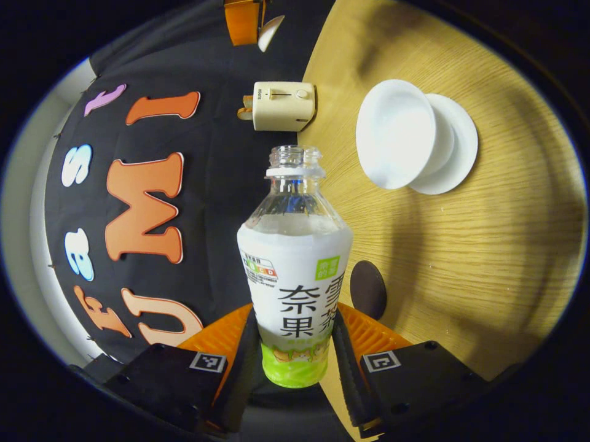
Which is closer to the camera if you compare pixel <243, 285> and pixel <241, 318>?
=> pixel <241, 318>
the camera and pixel <433, 242> more than 9 centimeters apart?
=> yes
distance from camera to pixel <377, 300>? Answer in cm. Leave out the unit.
=> 23
quick q: pixel <305, 75> under 92 centimeters from the cam?
=> yes
For this image, determine the depth of pixel <204, 153>. Answer in cm. Leave out the unit.
=> 52
Range to pixel <230, 239>? Answer in cm. Leave out the unit.
=> 53
distance from pixel <243, 285> to pixel <305, 75>? Answer in cm. Leave out the unit.
=> 76
